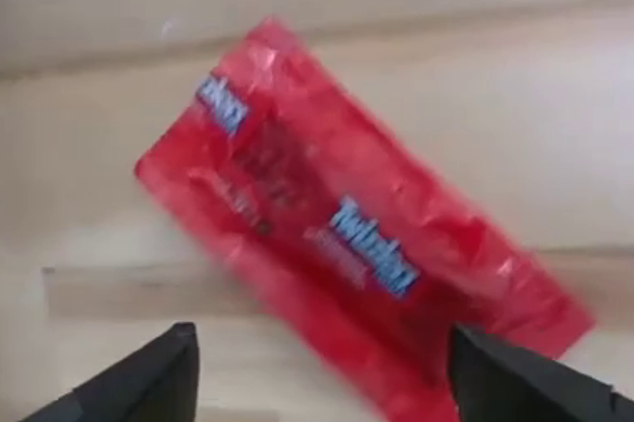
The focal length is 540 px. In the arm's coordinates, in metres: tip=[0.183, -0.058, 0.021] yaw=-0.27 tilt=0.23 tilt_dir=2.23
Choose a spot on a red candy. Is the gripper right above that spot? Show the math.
Red candy: pixel (364, 244)
Going straight down, the gripper lands at: (337, 305)
Error right in the image ≈ 0.006 m
Error up in the image ≈ 0.016 m
Image right, in the arm's axes = (cos(yaw), sin(yaw)) = (cos(-0.27), sin(-0.27)) = (0.964, -0.267)
Image up, in the arm's axes = (-sin(yaw), cos(yaw)) = (0.267, 0.964)
Move = error right × image right + error up × image up = 0.006 × (0.964, -0.267) + 0.016 × (0.267, 0.964) = (0.010, 0.014) m
Goal = tip + move = (0.183, -0.058) + (0.010, 0.014) = (0.193, -0.044) m
Length of the move = √(0.010² + 0.014²) = 0.017 m
Lined up (within 0.02 m)? 0.017 < 0.02, so yes
